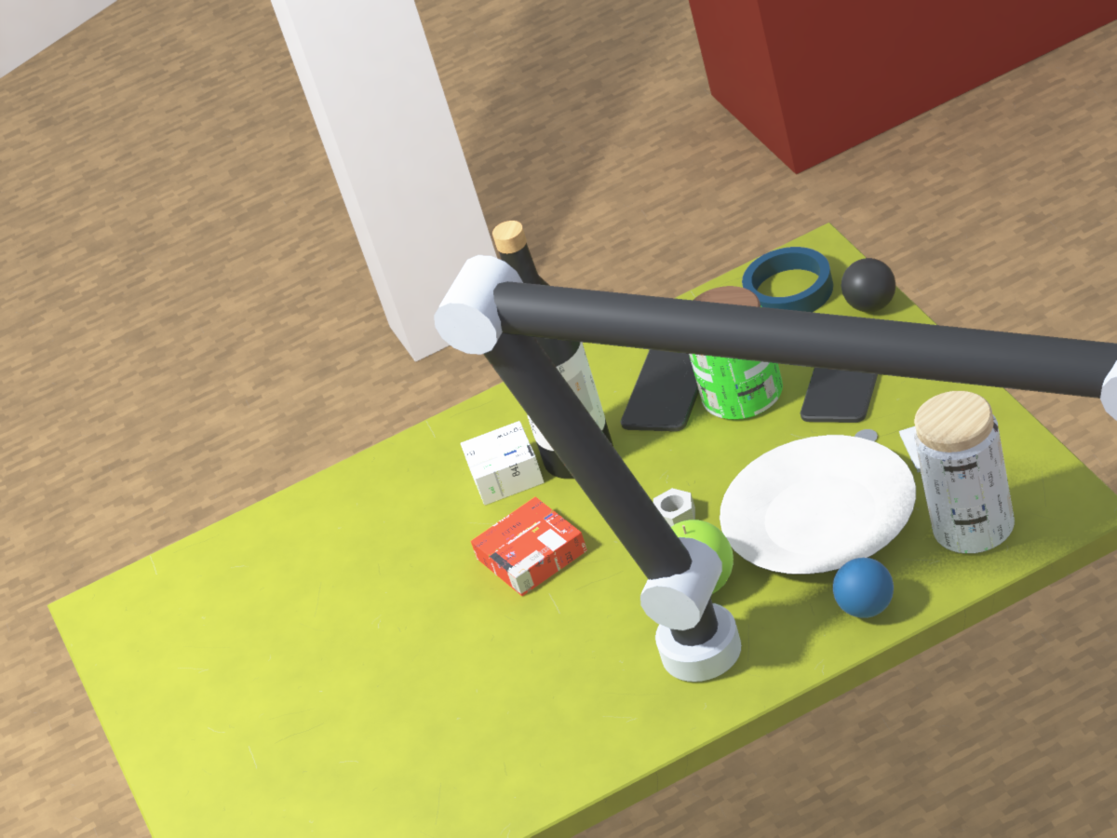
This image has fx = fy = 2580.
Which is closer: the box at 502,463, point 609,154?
Weighing the box at 502,463 against point 609,154 for camera distance, the nearer is the box at 502,463.
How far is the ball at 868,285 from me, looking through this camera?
The distance from the camera to the ball at 868,285 comes out to 2.7 meters.
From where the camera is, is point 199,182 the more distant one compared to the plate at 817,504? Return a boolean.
True
